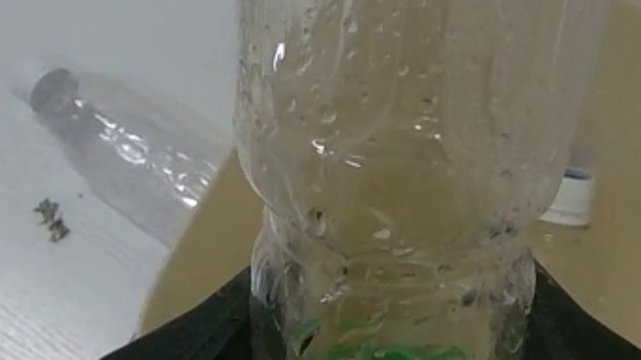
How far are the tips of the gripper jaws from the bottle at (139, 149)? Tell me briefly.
It measures 38.7 centimeters.
